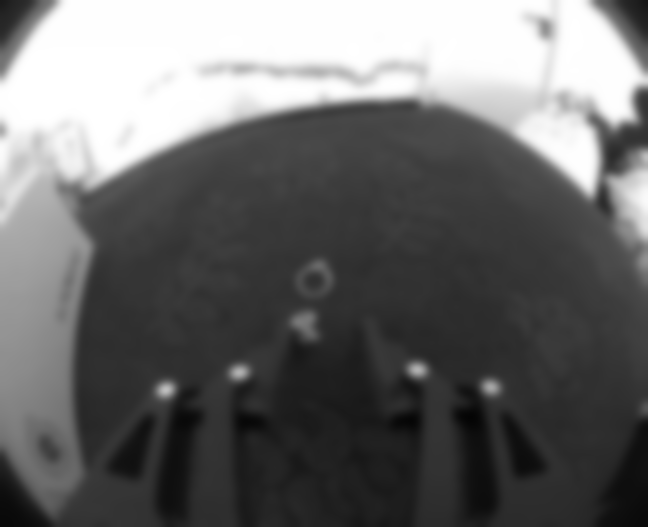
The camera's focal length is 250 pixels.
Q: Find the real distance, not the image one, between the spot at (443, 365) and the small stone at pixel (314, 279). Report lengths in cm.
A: About 8.8 cm.
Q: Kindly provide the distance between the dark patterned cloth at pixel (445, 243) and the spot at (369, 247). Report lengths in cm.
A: About 5.6 cm.
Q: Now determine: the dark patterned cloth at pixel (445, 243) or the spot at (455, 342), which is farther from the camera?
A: The dark patterned cloth at pixel (445, 243).
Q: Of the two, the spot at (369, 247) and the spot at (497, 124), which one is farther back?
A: The spot at (497, 124).
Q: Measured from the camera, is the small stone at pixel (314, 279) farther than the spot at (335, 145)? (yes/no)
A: No.
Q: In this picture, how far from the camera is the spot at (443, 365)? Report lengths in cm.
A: About 11.1 cm.
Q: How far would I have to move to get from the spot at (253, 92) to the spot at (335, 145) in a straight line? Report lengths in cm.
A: About 126.6 cm.
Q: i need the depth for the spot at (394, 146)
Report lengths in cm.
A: About 25.3 cm.
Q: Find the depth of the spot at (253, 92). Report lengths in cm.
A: About 111.8 cm.
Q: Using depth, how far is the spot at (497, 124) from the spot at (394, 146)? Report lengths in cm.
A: About 136.4 cm.
